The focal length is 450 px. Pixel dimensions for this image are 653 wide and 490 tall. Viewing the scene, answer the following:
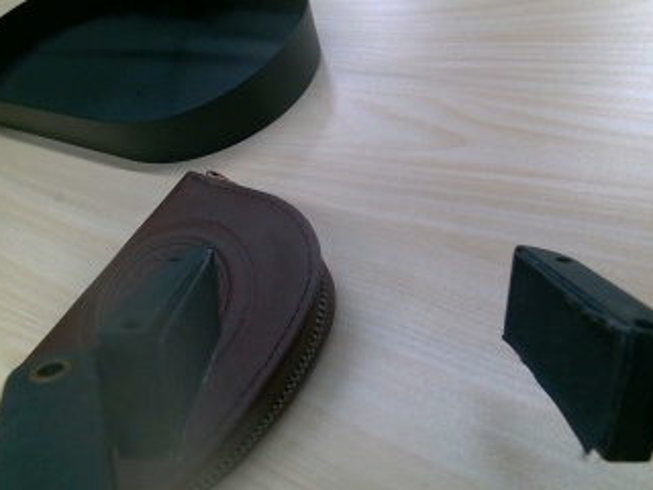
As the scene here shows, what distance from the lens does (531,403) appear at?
0.450 feet

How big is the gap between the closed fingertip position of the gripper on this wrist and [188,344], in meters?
0.048

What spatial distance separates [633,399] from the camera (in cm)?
6.8

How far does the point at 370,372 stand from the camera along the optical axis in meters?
0.154

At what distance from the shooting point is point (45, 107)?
318 mm

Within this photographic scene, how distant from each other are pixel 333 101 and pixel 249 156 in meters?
0.055

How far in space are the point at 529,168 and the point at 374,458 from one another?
13.1cm

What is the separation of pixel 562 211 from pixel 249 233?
0.393ft

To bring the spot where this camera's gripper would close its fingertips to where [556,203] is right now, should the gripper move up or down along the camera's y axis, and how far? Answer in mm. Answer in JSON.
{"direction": "up", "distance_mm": 23}

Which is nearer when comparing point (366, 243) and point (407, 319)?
point (407, 319)

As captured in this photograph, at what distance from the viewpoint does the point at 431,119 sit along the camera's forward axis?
217mm

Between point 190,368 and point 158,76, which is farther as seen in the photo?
point 158,76

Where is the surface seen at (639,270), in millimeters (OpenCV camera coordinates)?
(108, 9, 152)

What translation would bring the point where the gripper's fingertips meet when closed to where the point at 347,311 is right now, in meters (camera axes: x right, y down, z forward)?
(0.000, 0.019, 0.057)

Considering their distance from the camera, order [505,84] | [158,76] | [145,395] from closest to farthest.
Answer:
[145,395] → [505,84] → [158,76]

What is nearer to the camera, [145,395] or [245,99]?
[145,395]

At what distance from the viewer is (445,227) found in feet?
0.591

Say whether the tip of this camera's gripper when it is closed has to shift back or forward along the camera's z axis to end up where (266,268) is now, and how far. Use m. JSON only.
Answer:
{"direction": "forward", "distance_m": 0.035}

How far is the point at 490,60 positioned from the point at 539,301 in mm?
185

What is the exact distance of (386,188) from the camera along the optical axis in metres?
0.199

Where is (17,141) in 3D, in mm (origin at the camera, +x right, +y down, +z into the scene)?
(-210, -70, 297)

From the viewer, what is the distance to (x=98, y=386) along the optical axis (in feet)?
0.197

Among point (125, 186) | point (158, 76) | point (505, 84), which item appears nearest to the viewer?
point (505, 84)

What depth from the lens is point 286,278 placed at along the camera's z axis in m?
0.143

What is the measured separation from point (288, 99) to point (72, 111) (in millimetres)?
166

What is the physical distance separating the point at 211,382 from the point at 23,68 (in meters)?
0.372

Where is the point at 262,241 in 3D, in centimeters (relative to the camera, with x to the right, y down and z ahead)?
(-2.2, -0.1, 15.3)
